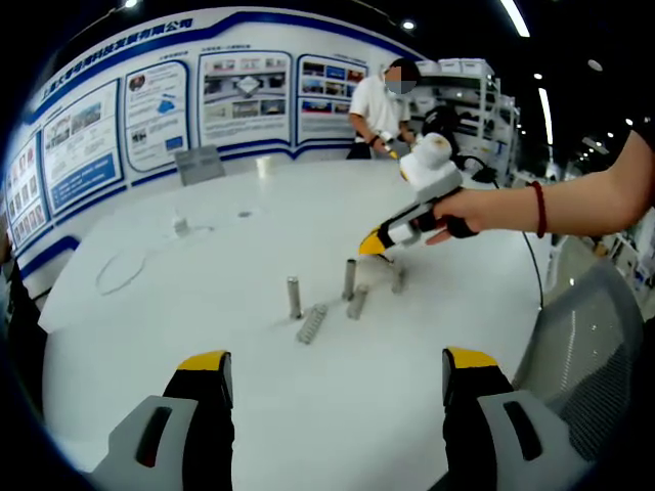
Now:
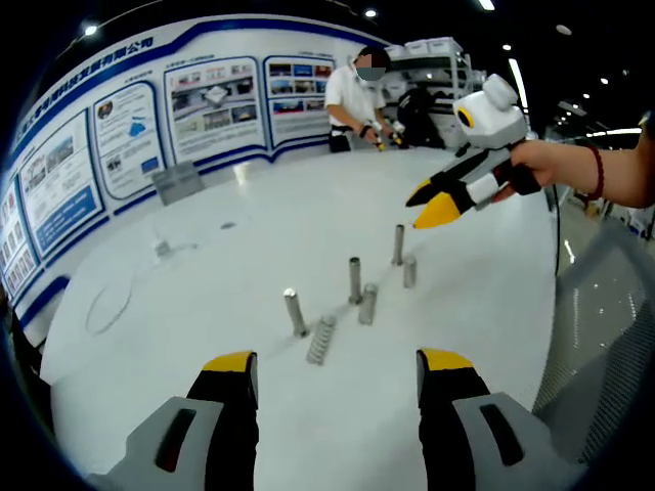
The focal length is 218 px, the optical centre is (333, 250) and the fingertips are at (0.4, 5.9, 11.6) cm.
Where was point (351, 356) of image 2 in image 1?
[336, 342]
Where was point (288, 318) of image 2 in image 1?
[286, 301]
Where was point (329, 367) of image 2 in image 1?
[317, 349]
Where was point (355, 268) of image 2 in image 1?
[351, 268]
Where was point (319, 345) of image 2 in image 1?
[310, 329]
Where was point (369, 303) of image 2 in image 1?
[359, 301]
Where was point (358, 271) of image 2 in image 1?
[354, 272]
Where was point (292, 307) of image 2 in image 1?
[292, 292]
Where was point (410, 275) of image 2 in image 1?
[399, 283]
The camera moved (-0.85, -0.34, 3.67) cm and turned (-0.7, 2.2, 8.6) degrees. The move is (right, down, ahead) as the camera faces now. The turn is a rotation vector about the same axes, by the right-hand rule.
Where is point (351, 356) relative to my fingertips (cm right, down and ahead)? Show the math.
Same point in image 1: (336, 342)
Lens distortion: too large to triangulate
Depth: about 18.6 cm
Right of the camera: about 1.7 cm
Down from the camera: about 9.9 cm
Offset = (right, down, depth) - fingertips = (1.7, 9.9, 18.6) - (0.4, 5.9, 11.6) = (1.3, 4.0, 7.0) cm
Would closing now pinch that exact spot? no
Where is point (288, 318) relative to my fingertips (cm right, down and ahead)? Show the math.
Same point in image 1: (286, 301)
Lens distortion: too large to triangulate
Depth: about 23.3 cm
Right of the camera: about -5.1 cm
Down from the camera: about 7.6 cm
Offset = (right, down, depth) - fingertips = (-5.1, 7.6, 23.3) - (0.4, 5.9, 11.6) = (-5.5, 1.7, 11.7) cm
Would closing now pinch that exact spot? no
